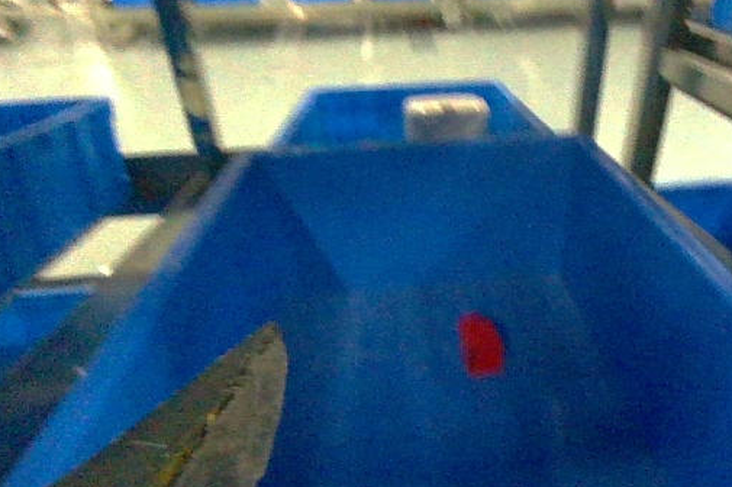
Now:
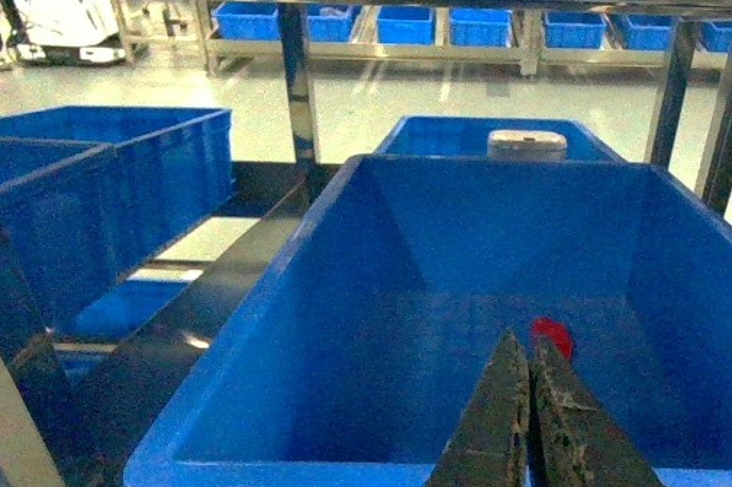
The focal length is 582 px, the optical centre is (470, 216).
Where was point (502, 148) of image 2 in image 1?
[420, 123]
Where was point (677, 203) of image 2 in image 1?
[602, 177]
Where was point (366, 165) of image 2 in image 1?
[260, 166]
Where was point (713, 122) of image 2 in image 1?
[639, 70]
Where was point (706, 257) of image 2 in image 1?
[637, 241]
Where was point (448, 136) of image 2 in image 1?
[362, 109]
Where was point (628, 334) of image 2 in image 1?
[563, 317]
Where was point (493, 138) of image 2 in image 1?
[411, 110]
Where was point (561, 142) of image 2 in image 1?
[483, 111]
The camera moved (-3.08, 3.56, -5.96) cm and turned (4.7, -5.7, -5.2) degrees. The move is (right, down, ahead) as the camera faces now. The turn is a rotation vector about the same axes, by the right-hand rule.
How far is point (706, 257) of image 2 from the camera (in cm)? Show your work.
In image 1: (637, 241)
Lens distortion: small
With the camera's turn undone = (637, 241) rotated by (-4.7, 5.7, 5.2) degrees = (698, 309)
Parallax in y = 309 - 257 = 52 px
Pixels from centre = 309 - 216 = 93 px
Depth = (focal length × move down - pixels from centre × move ahead) / parallax = (582 × 3.56 - 93 × (-5.96)) / 52 = (2071.92 - (-554.28)) / 52 = 2626.2 / 52 = 50.5 cm
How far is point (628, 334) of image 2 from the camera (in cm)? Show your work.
In image 1: (563, 317)
Lens distortion: small
With the camera's turn undone = (563, 317) rotated by (-4.7, 5.7, 5.2) degrees = (614, 381)
Parallax in y = 381 - 334 = 47 px
Pixels from centre = 381 - 216 = 165 px
Depth = (focal length × move down - pixels from centre × move ahead) / parallax = (582 × 3.56 - 165 × (-5.96)) / 47 = (2071.92 - (-983.4)) / 47 = 3055.32 / 47 = 65.0 cm
